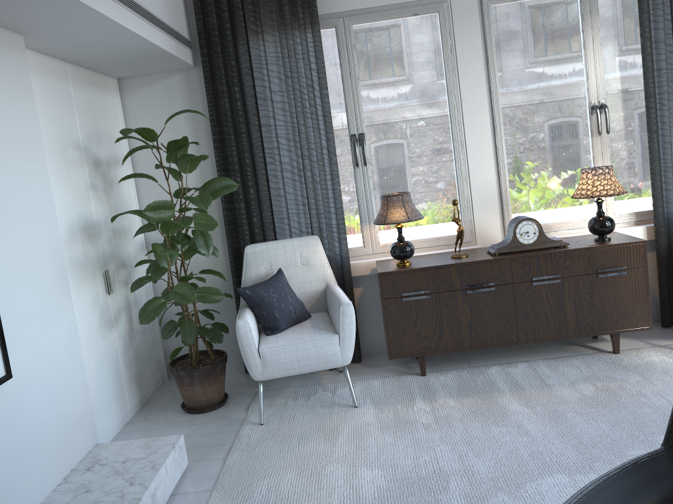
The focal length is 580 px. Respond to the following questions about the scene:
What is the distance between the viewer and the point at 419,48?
136 inches

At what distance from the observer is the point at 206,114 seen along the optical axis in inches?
138

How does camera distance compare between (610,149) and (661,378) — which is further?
(610,149)

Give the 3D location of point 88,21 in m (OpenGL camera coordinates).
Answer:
(-0.97, 0.81, -2.28)

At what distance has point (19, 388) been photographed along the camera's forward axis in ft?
6.70

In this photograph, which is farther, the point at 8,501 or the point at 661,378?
the point at 661,378

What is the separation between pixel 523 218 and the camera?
10.2ft

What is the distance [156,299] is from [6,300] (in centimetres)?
89

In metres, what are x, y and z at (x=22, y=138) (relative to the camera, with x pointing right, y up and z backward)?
(-1.22, 0.35, -2.25)

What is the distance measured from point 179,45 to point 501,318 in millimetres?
2284

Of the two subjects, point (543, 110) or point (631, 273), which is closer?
point (631, 273)

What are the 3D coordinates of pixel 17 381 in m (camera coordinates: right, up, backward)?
(-1.12, -0.54, -2.04)

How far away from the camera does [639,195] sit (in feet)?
11.5

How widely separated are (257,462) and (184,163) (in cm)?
143

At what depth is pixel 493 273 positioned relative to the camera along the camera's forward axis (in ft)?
10.1

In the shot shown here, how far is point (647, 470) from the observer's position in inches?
52.6

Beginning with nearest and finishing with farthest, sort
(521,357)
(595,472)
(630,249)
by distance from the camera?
(595,472), (630,249), (521,357)

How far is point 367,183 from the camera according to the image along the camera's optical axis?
3.52 m

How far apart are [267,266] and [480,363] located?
1311 mm

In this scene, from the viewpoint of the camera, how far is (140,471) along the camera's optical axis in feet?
7.26

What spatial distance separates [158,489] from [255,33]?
2.40 metres

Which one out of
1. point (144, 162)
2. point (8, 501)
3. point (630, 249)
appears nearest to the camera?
point (8, 501)

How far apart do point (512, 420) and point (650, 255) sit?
164 cm
